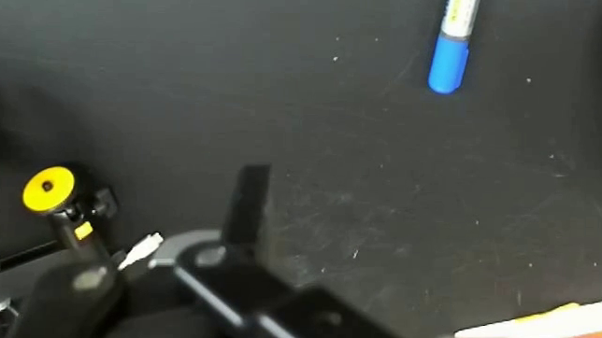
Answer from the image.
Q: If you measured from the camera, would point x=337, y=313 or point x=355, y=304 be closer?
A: point x=337, y=313
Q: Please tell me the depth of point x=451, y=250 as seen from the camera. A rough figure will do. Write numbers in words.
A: fifty centimetres
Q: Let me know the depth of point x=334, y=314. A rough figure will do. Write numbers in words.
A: ten centimetres
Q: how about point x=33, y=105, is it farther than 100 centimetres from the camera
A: no
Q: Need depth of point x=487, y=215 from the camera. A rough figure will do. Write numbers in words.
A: forty-eight centimetres
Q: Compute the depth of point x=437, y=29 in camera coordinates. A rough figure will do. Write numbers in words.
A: forty-one centimetres
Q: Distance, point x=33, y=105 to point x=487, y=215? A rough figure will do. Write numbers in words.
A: thirty-two centimetres
